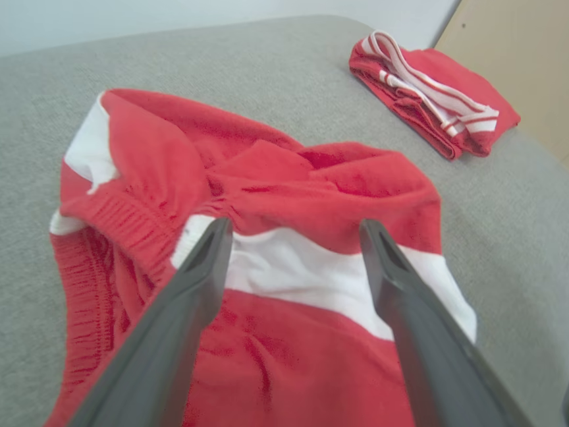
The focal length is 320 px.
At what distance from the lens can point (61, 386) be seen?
0.393 ft

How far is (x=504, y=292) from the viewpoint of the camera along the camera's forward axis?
0.23m

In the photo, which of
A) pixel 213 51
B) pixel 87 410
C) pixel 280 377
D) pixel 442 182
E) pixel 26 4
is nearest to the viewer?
pixel 87 410

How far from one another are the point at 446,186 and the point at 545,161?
0.21 meters

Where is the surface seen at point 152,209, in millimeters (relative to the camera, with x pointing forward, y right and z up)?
(130, -54, 2)

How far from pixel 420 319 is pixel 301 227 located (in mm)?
58

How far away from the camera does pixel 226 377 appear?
4.49 inches

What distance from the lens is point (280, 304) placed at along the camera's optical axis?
4.89 inches

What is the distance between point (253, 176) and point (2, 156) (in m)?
0.15

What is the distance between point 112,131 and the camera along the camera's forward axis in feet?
0.47

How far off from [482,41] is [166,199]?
1257mm

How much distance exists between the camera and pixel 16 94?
0.712 feet

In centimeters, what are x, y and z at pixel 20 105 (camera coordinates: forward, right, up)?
(21.1, -18.1, 7.4)

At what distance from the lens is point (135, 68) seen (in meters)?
0.27

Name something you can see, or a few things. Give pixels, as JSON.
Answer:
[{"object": "garment", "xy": [270, 173]}, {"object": "white band", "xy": [290, 271]}]

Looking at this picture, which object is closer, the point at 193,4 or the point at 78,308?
the point at 78,308

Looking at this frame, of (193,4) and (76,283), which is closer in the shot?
(76,283)

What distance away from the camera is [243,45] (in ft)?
1.15
